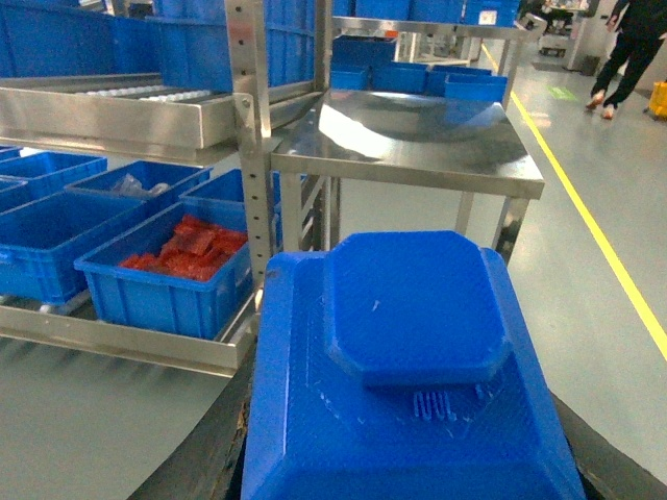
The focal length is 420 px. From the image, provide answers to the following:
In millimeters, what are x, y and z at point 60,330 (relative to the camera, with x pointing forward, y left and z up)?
(1031, 696, -175)

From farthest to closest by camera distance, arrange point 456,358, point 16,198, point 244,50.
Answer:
point 16,198 > point 244,50 > point 456,358

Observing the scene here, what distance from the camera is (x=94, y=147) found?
2.344 ft

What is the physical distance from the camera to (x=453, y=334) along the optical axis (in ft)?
0.207

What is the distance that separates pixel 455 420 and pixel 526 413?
0.037 feet

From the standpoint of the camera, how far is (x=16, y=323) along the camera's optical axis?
1.044 meters

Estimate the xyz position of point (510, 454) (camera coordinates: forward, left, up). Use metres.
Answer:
(0.060, -0.024, -0.028)

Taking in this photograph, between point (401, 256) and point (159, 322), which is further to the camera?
point (159, 322)

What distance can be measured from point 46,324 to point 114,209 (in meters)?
0.485

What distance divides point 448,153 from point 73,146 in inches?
28.23

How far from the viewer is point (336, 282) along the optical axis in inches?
2.61

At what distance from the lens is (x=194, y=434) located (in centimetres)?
6.9

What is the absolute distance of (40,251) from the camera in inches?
39.43

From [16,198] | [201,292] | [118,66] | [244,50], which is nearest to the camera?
[244,50]

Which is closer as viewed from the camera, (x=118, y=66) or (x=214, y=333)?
(x=214, y=333)

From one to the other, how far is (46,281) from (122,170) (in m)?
0.769

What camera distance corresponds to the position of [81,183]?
4.839ft

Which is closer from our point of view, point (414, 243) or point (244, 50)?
point (414, 243)

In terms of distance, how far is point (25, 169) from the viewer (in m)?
1.794

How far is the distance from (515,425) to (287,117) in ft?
3.340

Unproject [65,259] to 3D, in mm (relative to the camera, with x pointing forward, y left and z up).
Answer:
(1056, 702, 1)

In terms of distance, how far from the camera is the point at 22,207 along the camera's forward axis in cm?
125.4
